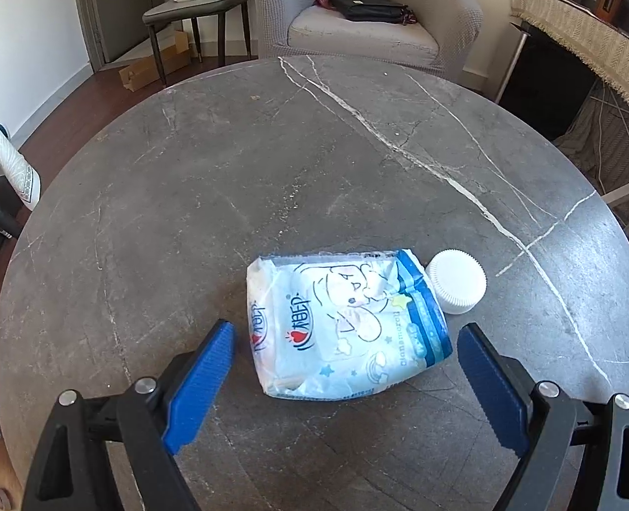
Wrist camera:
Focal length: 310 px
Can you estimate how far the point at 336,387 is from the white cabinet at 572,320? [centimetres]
I can't find the white cabinet in this picture.

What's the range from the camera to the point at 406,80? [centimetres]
Around 24.8 cm

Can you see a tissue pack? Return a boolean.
True

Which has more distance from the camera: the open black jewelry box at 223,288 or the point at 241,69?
This image doesn't seem to have an open black jewelry box in it.

